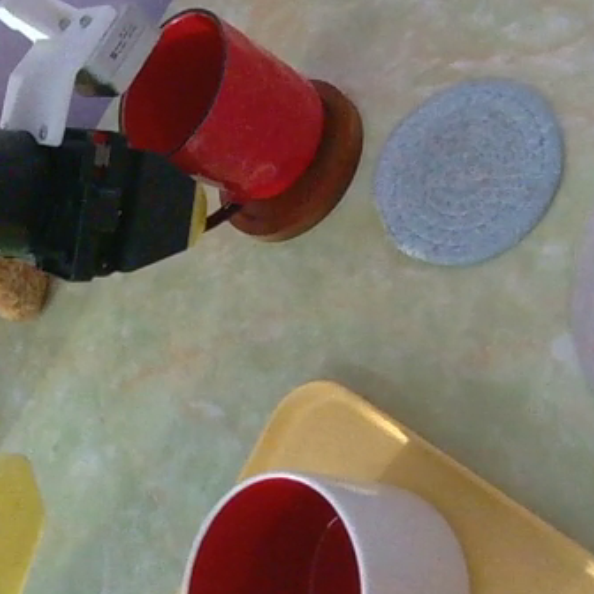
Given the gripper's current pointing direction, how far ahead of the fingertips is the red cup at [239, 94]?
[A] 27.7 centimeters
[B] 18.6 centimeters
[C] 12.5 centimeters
A
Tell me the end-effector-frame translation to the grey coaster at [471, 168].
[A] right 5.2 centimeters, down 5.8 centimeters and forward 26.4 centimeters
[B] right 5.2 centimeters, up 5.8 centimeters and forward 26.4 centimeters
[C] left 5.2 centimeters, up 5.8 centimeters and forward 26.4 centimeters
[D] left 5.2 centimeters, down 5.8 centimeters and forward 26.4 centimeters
A
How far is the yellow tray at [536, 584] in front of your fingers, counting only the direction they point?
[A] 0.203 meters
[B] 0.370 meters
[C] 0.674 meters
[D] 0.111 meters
D
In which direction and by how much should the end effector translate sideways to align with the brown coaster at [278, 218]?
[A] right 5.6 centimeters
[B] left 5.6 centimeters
B
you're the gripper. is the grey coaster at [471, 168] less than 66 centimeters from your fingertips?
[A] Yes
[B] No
A
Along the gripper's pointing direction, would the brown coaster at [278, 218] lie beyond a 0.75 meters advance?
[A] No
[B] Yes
A
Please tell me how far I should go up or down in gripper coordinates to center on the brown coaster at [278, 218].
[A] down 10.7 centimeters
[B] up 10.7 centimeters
A
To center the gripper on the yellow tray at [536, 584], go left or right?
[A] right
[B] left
A
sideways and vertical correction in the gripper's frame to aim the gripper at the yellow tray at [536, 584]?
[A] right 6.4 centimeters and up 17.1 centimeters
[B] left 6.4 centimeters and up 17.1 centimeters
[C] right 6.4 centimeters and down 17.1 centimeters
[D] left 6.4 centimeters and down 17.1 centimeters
C
